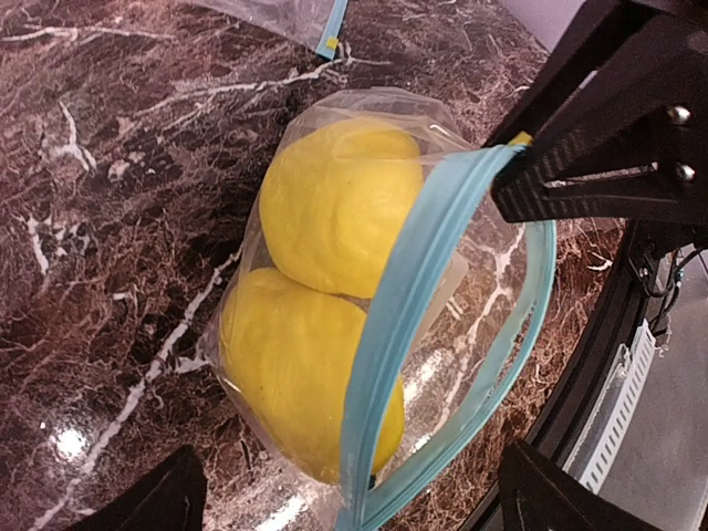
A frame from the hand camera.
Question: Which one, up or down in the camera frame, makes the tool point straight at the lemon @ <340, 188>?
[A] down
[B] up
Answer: B

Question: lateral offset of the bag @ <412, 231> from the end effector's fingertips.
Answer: right: 1.3 cm

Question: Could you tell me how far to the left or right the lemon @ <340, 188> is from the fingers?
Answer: left: 0.4 cm

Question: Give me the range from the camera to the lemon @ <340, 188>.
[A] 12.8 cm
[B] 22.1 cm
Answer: A

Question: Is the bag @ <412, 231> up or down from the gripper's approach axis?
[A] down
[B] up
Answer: B

